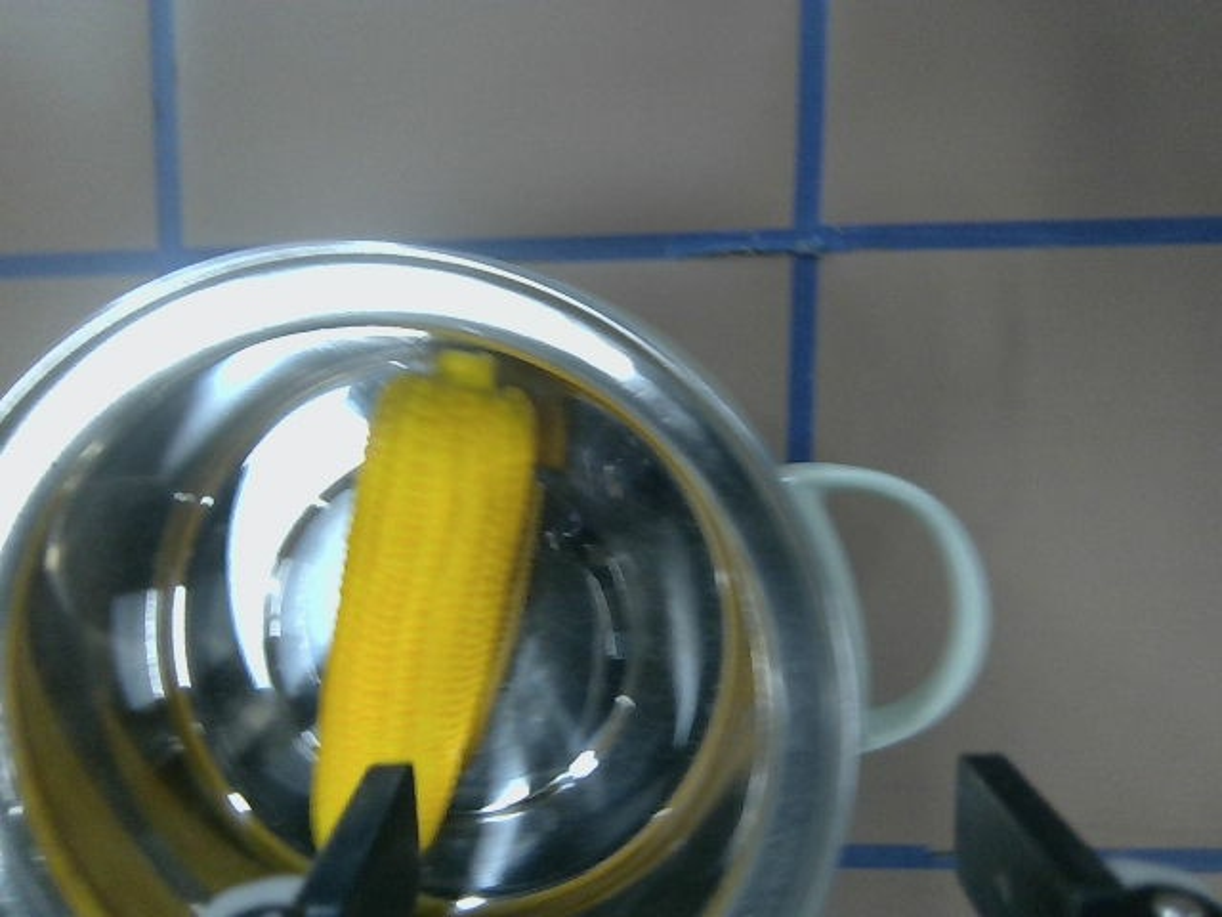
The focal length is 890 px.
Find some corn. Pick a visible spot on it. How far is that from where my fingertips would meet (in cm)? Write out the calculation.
Where the fingertips would meet: pixel (680, 780), depth ≈ 16.0 cm
Corn: pixel (440, 539), depth ≈ 25.3 cm
Forward = object depth - fingertip depth = 25.3 - 16.0 = 9.3 cm
Right of the fingertips ≈ -6.2 cm
Down from the fingertips ≈ -3.6 cm
Distance = √(forward² + right² + down²) = √(9.3² + (-6.2)² + (-3.6)²) = 11.7 cm
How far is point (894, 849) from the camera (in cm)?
34.3
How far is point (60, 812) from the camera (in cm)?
24.2
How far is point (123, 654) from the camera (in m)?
0.271
